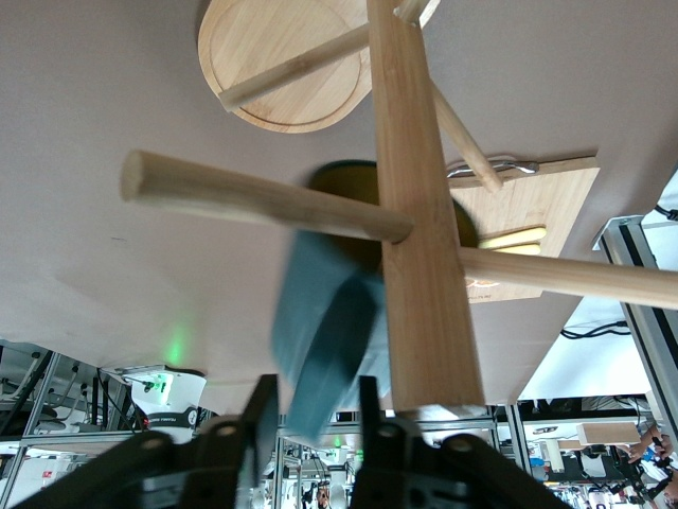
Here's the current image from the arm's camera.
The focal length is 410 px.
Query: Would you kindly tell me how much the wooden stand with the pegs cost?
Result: Sorry, the photo can't show that.
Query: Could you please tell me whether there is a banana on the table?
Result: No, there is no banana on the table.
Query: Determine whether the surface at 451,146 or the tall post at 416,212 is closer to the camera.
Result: the tall post at 416,212
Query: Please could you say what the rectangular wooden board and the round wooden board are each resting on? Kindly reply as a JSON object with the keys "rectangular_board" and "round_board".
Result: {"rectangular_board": "on the table", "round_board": "on the table"}
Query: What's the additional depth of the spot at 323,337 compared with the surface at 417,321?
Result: 0.044 m
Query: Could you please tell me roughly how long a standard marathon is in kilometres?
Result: About 42 kilometres.
